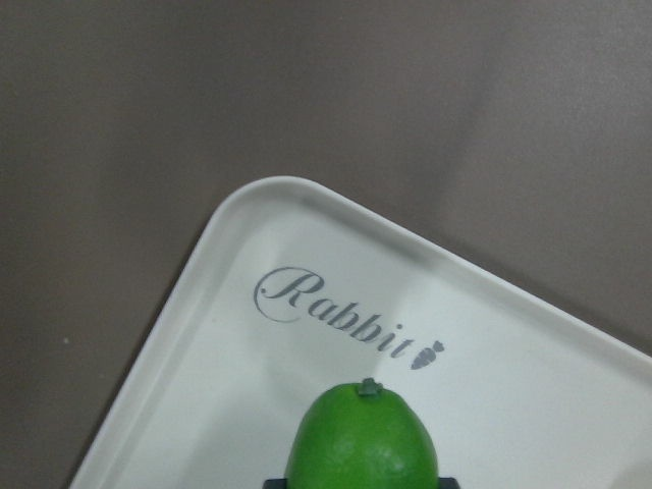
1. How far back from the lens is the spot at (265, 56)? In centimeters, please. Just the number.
21.0
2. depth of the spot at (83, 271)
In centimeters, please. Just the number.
21.5
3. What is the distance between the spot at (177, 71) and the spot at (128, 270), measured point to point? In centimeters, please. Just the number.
9.2
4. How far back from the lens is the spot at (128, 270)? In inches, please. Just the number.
8.5
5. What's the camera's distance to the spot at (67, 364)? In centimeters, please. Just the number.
21.7
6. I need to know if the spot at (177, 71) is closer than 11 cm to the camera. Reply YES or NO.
NO
